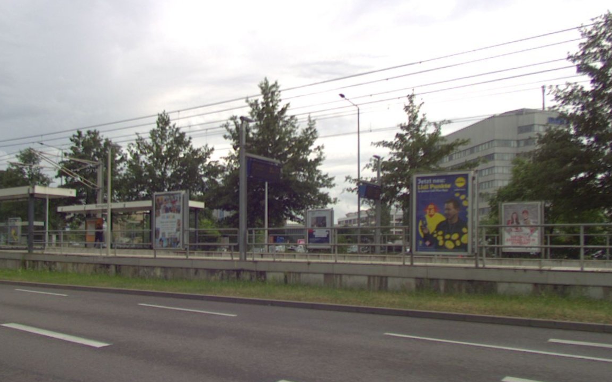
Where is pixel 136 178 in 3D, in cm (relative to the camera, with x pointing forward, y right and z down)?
(4514, -1483, -117)

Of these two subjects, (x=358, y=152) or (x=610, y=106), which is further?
(x=358, y=152)

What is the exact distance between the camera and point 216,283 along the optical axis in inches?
579

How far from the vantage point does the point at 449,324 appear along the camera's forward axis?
9.32m

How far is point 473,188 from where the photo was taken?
12326mm

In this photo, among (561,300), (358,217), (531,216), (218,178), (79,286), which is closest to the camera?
(561,300)

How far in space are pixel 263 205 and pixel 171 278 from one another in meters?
22.8

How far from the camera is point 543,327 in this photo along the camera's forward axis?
887cm

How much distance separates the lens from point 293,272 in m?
14.2

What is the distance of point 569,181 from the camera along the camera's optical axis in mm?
34277

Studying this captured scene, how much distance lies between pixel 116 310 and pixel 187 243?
583cm

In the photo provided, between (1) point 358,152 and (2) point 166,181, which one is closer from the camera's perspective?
(1) point 358,152

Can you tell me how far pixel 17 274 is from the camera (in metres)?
19.0

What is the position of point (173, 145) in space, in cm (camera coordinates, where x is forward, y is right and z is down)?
(4858, -1239, -415)

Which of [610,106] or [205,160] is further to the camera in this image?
[205,160]

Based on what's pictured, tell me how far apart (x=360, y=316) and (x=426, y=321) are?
1.27m

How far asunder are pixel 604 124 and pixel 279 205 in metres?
20.4

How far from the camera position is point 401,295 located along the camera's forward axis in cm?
1225

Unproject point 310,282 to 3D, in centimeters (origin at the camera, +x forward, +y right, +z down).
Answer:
(1388, 11, 233)

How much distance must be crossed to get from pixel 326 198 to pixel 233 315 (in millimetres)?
31576

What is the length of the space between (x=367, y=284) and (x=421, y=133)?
27494 mm

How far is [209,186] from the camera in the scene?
50905 mm

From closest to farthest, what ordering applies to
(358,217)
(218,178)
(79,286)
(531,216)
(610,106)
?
(79,286) → (531,216) → (610,106) → (358,217) → (218,178)
